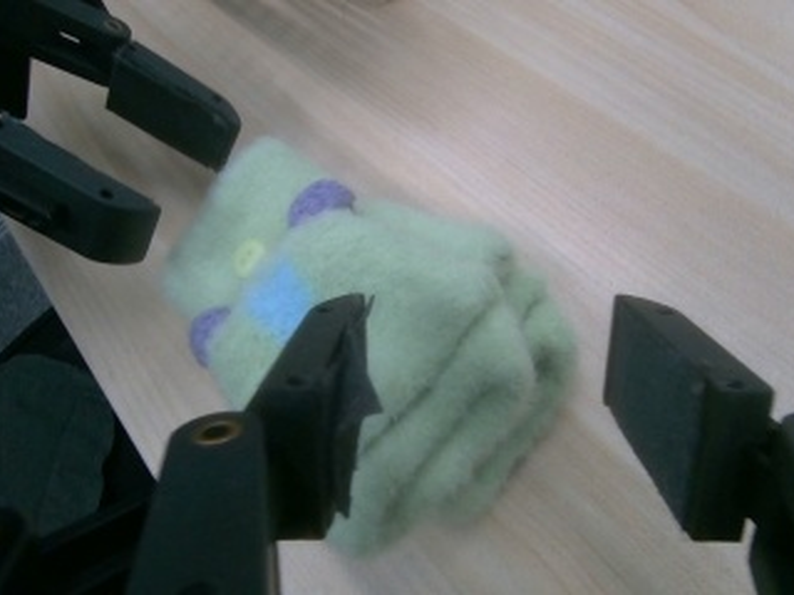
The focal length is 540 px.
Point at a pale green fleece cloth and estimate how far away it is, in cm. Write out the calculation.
Location: (291, 244)
Endpoints: (244, 151), (496, 492)
Apparent size = √((496 − 244)² + (492 − 151)²) = 424 px
Actual size ≈ 12.1 cm
Distance = focal length × actual size / apparent size = 540 × 12.1 / 424 = 15.4 cm
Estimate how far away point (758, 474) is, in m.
0.071
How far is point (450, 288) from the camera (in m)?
0.128
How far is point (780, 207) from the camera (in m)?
0.152
